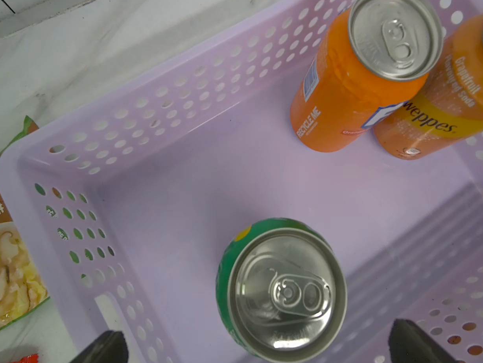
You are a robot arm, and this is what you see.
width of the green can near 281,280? 6.2 cm
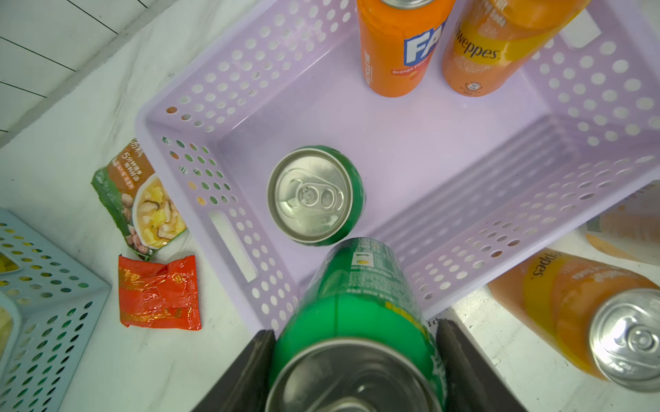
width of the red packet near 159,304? 8.7 cm
